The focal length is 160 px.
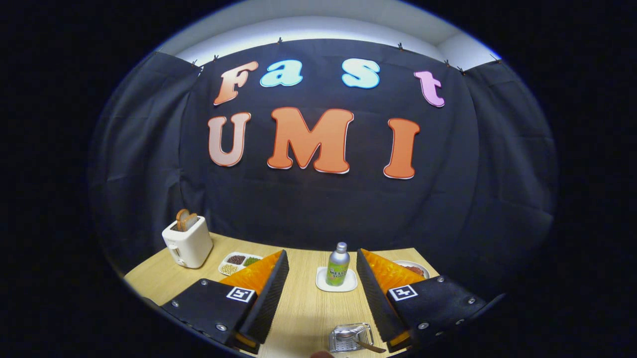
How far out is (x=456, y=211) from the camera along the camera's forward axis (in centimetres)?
65.4

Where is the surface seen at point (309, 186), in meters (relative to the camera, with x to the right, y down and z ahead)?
(-0.054, 0.006, 0.711)

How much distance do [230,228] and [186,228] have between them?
45.3 cm

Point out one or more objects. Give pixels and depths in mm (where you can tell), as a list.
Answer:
- compartment tray (239,262): 494 mm
- wire cutlery holder (351,337)
- bottle (338,263): 398 mm
- wooden worktop (303,308)
- small white tray (337,286): 428 mm

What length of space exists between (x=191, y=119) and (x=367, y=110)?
1012mm

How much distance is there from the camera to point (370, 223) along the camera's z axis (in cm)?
72.7

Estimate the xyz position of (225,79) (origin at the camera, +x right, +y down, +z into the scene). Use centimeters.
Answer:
(-57.6, -72.9, 63.2)

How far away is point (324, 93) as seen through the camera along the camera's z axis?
2.033ft

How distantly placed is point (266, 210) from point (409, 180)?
2.268 feet

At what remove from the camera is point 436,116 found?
589mm

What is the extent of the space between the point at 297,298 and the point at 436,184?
80.6cm

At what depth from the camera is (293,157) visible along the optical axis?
2.267ft

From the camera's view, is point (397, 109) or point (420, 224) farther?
point (420, 224)

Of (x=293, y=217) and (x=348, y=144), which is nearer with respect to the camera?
(x=348, y=144)

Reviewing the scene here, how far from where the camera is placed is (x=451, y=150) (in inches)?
24.18

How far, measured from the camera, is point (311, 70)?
600mm

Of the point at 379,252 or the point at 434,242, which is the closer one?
the point at 379,252

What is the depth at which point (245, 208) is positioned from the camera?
772 millimetres
